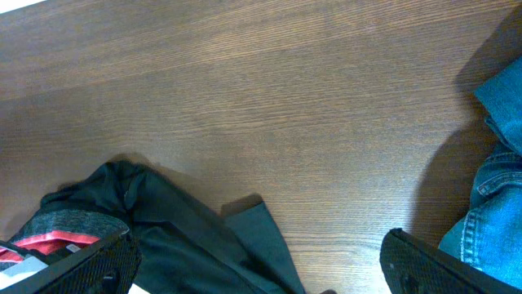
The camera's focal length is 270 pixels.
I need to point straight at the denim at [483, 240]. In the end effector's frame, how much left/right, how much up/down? The gripper should go 214 mm to the right and 115 mm down.
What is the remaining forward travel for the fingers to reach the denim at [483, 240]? 121 mm ahead.
